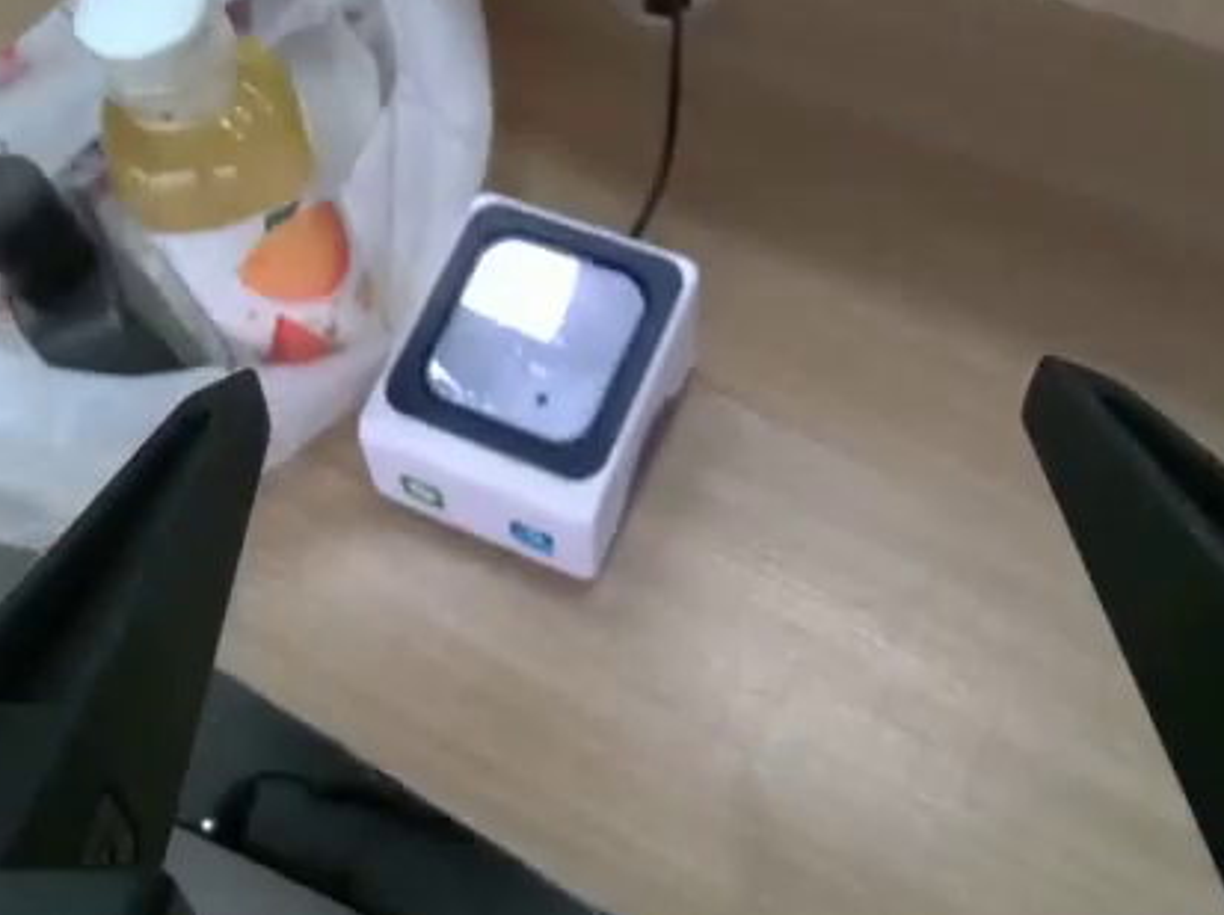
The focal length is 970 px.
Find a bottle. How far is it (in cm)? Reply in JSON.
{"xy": [84, 321], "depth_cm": 32.3}
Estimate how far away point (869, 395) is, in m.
0.414
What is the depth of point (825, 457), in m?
0.400
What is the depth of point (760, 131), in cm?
48.5
